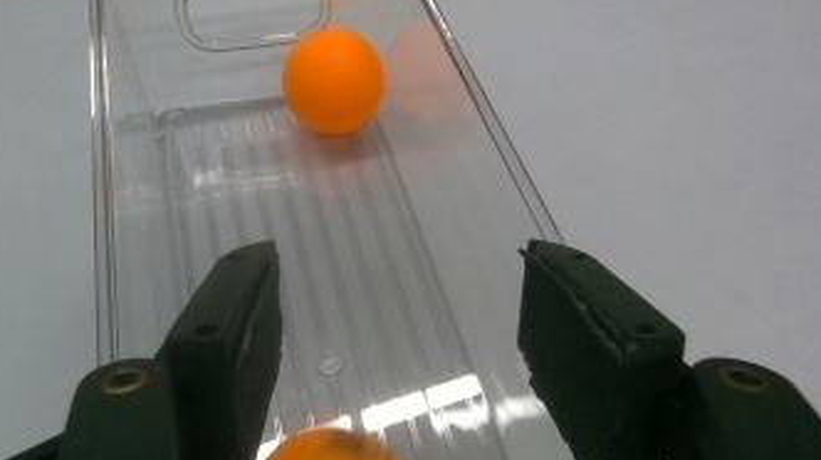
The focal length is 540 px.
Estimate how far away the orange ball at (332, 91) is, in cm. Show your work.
Physical span ≈ 3.7 cm
Opposite edges: (332, 28), (332, 132)
Apparent span = 132 - 28 = 104 px
Distance from the camera = focal length × physical span / apparent span = 540 × 3.7 / 104 = 19.2 cm
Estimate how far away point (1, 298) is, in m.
0.18
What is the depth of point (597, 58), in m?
0.26
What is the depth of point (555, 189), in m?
0.22
